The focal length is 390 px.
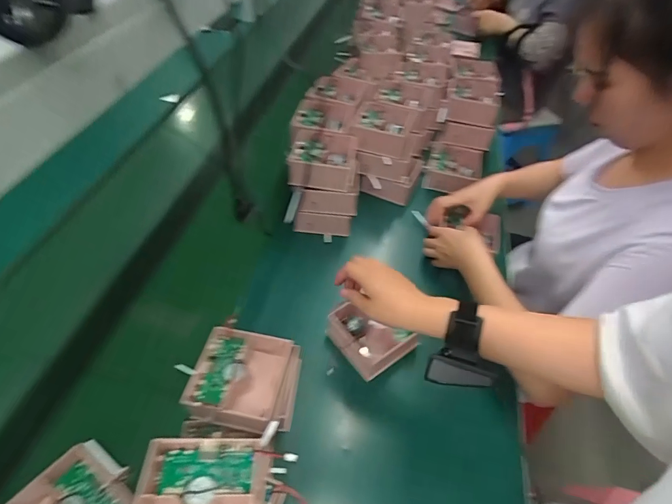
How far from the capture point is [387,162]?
74.4 cm

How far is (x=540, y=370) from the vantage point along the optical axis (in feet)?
1.276

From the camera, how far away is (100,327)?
2.028 ft

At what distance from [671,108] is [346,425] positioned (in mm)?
574

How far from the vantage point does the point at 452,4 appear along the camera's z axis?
150.3 cm

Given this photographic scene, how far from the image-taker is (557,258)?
577mm

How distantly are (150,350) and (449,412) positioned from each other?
0.471 metres

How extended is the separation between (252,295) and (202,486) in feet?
1.160

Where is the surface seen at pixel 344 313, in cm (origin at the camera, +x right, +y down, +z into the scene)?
(1.2, 9.1, 58.3)

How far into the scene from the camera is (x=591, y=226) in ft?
1.721

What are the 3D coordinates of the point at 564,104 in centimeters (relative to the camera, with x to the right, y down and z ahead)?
(83.2, -53.7, 143.5)

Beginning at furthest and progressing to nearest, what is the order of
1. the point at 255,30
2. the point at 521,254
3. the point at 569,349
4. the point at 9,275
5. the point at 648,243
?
1. the point at 255,30
2. the point at 521,254
3. the point at 9,275
4. the point at 648,243
5. the point at 569,349

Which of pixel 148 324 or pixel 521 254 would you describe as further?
pixel 521 254

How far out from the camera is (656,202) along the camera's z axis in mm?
462

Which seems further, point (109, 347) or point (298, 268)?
point (298, 268)

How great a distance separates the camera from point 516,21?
48.62 inches

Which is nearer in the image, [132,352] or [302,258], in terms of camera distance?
[132,352]

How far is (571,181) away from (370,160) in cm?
34.2

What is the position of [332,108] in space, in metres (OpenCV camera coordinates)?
(-0.007, -0.283, 0.774)

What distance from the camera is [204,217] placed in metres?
0.663

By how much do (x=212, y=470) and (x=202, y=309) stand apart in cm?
32.4

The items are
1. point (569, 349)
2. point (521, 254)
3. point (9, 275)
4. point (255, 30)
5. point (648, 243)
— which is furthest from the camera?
point (255, 30)

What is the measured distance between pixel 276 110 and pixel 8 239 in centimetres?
81.0
